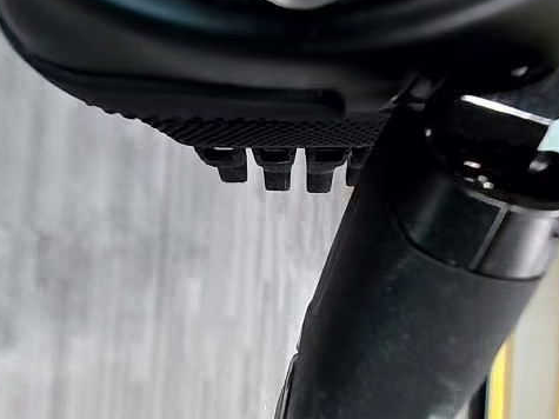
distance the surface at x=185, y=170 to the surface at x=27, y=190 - 27.8 cm
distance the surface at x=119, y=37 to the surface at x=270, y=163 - 10.0 cm
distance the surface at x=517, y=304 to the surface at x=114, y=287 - 68.4 cm
